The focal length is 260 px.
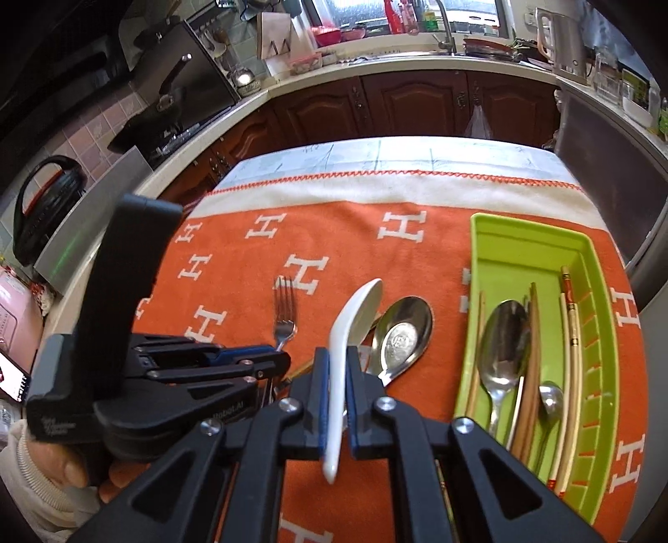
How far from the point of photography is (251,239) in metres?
0.309

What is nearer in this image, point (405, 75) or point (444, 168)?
point (444, 168)

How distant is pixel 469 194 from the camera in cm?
25.5

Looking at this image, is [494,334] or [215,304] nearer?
[494,334]

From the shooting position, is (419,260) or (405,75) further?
(405,75)

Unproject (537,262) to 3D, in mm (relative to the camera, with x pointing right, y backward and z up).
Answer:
(180, -173, 22)

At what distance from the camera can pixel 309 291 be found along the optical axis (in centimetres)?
23.5

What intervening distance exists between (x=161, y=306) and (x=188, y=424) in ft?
0.924

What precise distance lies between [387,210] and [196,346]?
0.759ft

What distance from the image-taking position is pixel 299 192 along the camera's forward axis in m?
0.341

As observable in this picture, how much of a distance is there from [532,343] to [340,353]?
14.5 centimetres

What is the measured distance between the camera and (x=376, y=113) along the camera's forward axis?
75.0cm

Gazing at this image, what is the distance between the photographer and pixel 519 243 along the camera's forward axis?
172mm

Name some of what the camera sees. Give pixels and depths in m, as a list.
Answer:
- white spoon [353, 326]: 0.135 m
- green tray [526, 234]: 0.164 m

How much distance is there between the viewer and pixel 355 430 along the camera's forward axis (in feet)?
0.240

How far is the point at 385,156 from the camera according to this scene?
355mm

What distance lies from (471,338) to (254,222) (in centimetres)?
30.2

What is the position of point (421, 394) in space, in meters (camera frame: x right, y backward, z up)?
(0.059, -0.158, -0.073)
